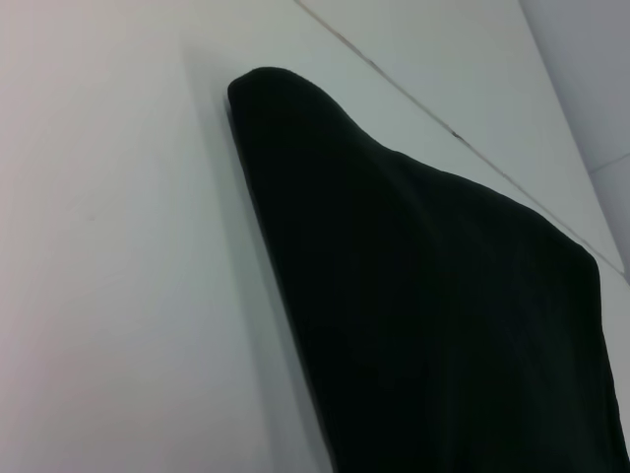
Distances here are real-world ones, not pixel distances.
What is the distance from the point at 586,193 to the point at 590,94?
7.71 inches

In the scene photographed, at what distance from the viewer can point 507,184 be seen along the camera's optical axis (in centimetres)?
49.4

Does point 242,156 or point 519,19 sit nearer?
point 242,156

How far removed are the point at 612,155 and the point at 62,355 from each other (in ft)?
2.78

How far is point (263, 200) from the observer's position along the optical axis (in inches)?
8.53

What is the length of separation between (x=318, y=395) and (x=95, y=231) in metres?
0.09

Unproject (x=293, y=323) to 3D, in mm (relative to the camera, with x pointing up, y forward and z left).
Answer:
(-29, 207, 5)

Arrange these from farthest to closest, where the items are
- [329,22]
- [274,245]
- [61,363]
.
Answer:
[329,22]
[274,245]
[61,363]

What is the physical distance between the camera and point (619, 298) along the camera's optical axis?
0.67 m

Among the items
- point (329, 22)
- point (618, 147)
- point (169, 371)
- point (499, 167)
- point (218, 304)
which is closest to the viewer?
point (169, 371)

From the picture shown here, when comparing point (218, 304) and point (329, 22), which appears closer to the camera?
point (218, 304)

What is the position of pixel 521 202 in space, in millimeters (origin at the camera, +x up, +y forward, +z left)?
(32, 506, -178)

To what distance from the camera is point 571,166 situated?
747 mm

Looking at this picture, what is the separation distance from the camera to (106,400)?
13.8 cm

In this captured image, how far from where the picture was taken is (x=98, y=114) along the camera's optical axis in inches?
6.74

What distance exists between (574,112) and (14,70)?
863mm

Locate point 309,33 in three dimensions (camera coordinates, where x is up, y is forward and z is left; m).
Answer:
(0.106, 0.308, -0.001)

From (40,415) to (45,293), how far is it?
0.03 metres

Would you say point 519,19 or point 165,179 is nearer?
point 165,179

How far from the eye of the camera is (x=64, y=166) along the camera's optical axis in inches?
6.08

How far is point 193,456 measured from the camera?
15.0 cm

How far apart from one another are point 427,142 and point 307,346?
0.708ft

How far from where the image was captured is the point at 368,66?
35.5cm
